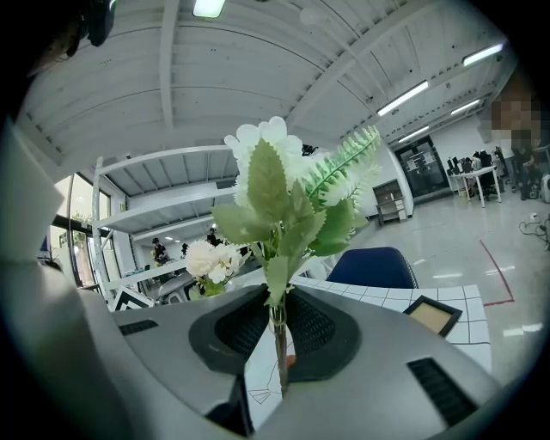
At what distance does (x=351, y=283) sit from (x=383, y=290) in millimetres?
188

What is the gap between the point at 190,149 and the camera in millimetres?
862

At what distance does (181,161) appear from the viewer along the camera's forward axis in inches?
37.57

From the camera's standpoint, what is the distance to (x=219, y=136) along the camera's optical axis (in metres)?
1.710

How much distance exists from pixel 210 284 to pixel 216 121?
2244 mm

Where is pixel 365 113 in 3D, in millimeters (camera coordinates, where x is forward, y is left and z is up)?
(2122, -2023, 2494)

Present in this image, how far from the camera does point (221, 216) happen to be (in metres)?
0.094

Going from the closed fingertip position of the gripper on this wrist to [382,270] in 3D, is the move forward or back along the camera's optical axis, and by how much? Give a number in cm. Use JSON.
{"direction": "forward", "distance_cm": 28.6}

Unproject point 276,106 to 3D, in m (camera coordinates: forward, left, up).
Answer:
(1.732, 0.026, 1.883)

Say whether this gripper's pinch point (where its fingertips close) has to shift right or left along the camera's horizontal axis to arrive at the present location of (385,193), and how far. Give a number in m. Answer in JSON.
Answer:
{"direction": "right", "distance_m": 3.461}

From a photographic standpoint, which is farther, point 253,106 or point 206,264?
point 253,106

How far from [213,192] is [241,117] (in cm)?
171.3

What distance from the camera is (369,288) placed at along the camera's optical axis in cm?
34.0

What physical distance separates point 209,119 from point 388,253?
8.011ft

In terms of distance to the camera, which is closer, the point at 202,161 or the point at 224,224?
the point at 224,224

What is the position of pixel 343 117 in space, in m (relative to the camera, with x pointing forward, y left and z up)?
(2.259, -1.463, 2.323)

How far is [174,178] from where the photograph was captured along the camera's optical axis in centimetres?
113.0

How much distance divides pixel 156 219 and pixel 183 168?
0.546m

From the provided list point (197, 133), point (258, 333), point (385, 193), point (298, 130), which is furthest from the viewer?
point (385, 193)

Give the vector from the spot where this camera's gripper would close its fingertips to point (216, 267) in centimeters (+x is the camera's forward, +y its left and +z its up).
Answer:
(9.6, 9.8, -2.7)

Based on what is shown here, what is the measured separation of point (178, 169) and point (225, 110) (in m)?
1.249

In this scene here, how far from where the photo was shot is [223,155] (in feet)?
3.630

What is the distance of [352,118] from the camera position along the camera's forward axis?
2.305 metres

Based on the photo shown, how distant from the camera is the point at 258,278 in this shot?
117.4cm

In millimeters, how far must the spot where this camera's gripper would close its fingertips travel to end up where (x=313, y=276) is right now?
1914

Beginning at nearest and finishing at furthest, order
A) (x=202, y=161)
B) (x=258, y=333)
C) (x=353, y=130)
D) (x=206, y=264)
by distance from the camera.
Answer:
(x=258, y=333) → (x=206, y=264) → (x=202, y=161) → (x=353, y=130)

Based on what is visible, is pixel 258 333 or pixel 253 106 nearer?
pixel 258 333
